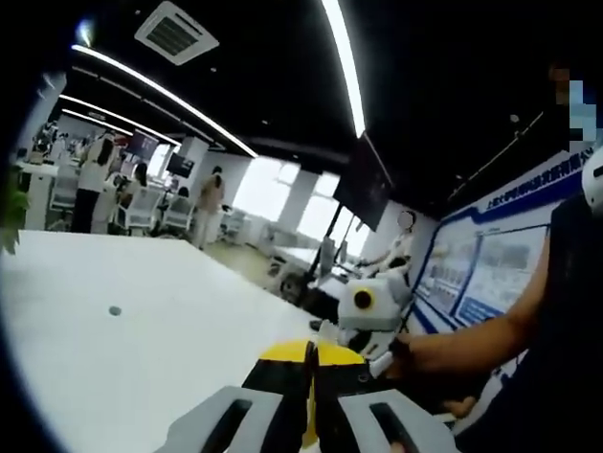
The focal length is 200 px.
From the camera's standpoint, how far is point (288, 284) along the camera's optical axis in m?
2.38

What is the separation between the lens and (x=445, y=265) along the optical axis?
2527 millimetres

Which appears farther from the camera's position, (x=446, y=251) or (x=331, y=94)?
(x=446, y=251)

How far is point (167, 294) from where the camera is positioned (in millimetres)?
521

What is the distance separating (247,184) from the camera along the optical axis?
16.904 feet

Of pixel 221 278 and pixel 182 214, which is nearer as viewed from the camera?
pixel 221 278

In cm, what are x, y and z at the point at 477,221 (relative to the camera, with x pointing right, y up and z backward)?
(237.0, 13.3, -198.7)

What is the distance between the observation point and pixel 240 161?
17.521 ft

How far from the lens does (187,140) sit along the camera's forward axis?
4932mm

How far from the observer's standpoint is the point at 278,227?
4.76 meters

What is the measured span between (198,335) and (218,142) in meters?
5.80

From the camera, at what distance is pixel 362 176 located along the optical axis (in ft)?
3.07

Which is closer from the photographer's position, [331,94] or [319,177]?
[331,94]

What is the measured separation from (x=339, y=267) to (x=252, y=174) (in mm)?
4126

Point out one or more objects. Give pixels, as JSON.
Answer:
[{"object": "white tabletop", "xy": [120, 360]}]

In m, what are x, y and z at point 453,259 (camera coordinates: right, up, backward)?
(2.220, -0.429, -2.339)

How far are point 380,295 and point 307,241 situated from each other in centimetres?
428.4

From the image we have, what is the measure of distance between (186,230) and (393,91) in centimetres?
348.0
